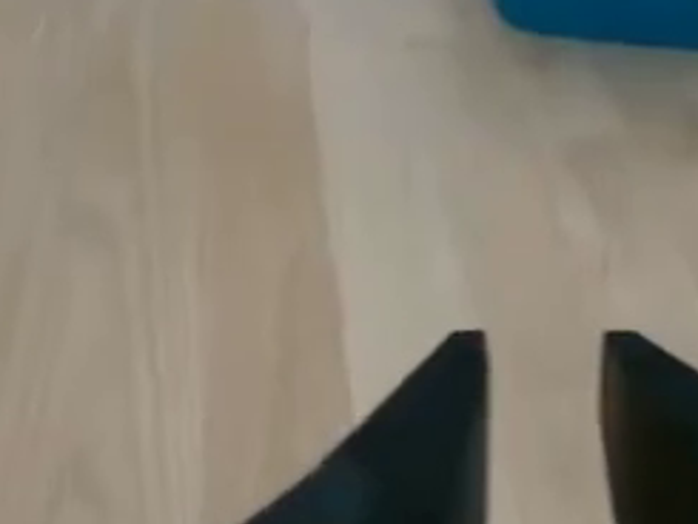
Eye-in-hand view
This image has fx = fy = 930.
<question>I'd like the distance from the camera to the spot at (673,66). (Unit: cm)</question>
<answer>44.0</answer>
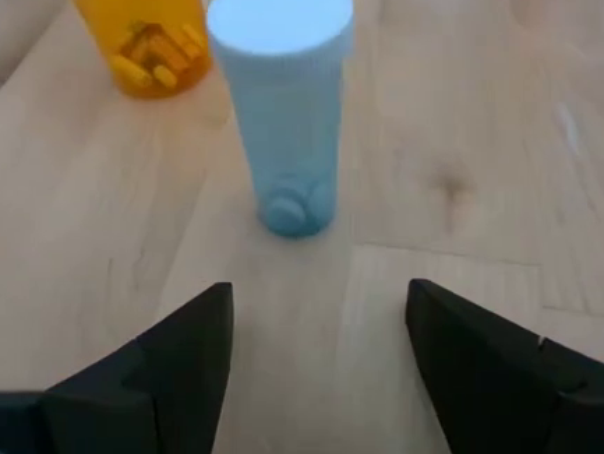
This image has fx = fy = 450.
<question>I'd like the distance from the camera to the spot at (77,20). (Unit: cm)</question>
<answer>19.1</answer>
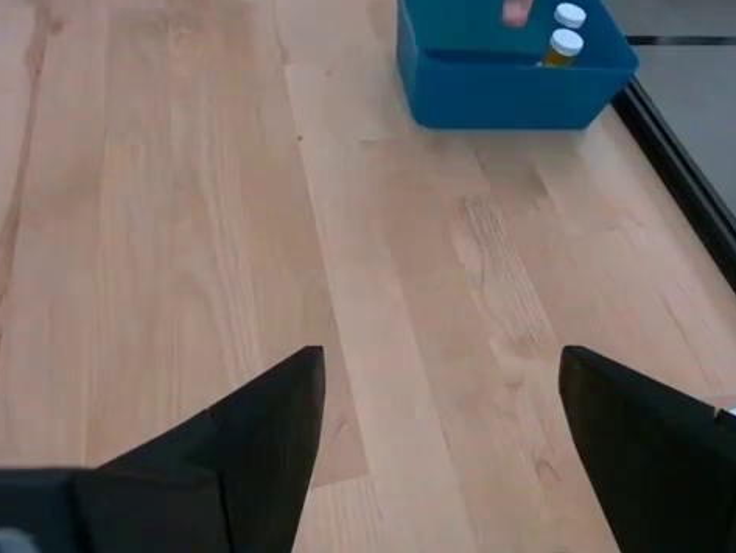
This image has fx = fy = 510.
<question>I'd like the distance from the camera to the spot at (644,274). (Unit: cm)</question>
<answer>36.2</answer>
